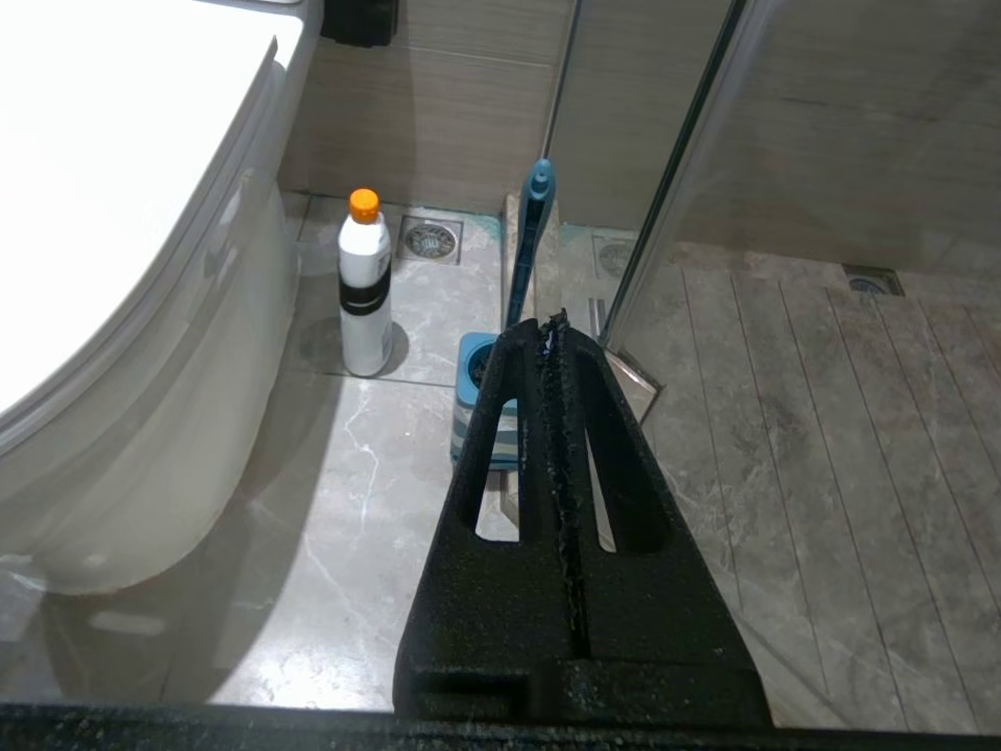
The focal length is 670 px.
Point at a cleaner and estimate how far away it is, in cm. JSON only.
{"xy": [365, 286], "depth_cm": 78.0}
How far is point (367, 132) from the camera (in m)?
1.01
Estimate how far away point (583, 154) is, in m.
0.98
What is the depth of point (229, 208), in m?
0.53
